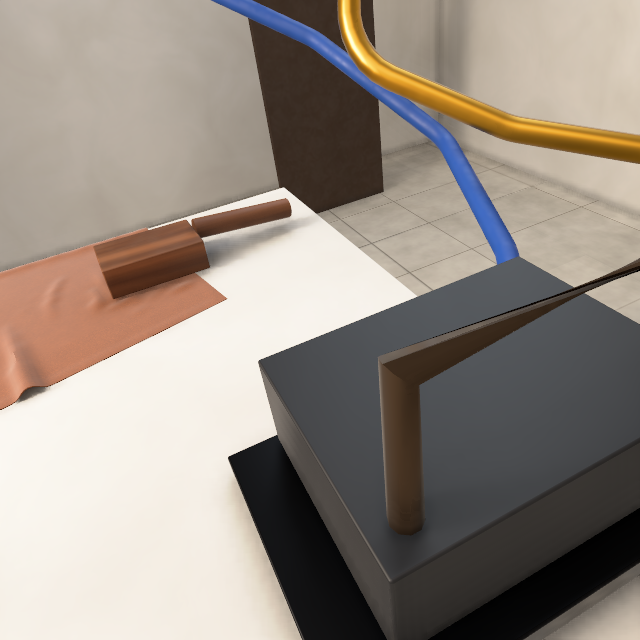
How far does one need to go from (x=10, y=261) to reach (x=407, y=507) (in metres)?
2.762

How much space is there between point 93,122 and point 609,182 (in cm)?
232.1

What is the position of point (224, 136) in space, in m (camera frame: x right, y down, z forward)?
(-0.493, -0.946, 2.634)

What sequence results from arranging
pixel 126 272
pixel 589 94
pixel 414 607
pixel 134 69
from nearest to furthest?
pixel 414 607, pixel 126 272, pixel 589 94, pixel 134 69

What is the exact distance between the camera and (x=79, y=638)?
0.351 metres

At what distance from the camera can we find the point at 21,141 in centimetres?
226.7

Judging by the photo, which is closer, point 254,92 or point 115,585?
point 115,585

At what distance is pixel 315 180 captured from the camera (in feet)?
8.085

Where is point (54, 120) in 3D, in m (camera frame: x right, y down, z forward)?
(-1.186, -0.891, 2.281)

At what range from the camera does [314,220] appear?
0.823m

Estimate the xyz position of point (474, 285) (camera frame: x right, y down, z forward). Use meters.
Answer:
(0.129, -0.029, 0.425)

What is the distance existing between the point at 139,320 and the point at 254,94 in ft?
7.394

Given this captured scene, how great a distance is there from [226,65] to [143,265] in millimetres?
2131

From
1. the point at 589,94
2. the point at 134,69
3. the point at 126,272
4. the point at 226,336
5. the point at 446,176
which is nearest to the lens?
the point at 226,336

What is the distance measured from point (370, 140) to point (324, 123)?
26.9 cm

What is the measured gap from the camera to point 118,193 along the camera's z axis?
100.48 inches

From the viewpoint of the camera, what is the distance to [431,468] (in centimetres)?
28.9

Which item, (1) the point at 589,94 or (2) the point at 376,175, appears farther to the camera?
(2) the point at 376,175

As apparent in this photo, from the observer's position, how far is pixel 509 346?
1.183 feet

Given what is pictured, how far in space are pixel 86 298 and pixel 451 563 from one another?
0.623 metres

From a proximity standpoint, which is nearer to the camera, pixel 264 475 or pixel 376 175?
pixel 264 475

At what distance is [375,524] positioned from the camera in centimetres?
26.6

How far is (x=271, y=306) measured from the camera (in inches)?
25.32
